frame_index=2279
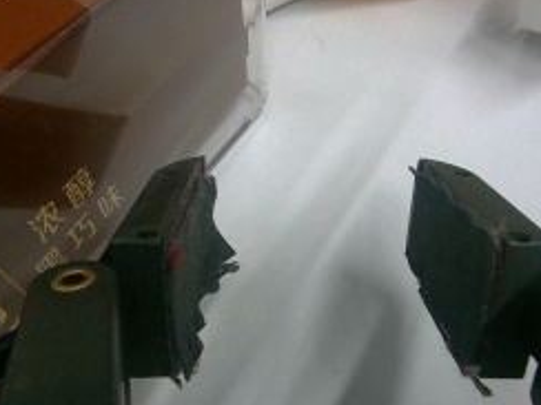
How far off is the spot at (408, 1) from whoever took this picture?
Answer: ~17.8 cm
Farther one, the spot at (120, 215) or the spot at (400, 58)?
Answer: the spot at (400, 58)
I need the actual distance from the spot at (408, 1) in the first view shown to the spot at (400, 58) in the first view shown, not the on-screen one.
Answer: ~3.2 cm
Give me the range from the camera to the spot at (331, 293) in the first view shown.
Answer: ~11.8 cm
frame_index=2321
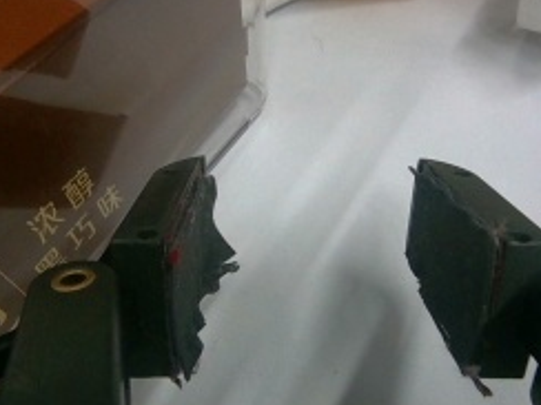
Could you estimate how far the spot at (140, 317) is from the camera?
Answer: ~6.4 cm
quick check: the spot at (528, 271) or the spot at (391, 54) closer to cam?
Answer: the spot at (528, 271)
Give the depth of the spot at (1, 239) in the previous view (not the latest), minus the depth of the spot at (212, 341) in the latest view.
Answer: -2.8 cm
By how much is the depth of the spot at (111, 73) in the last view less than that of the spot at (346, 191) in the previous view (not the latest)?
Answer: 4.3 cm
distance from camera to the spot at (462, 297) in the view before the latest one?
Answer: ~7.8 cm
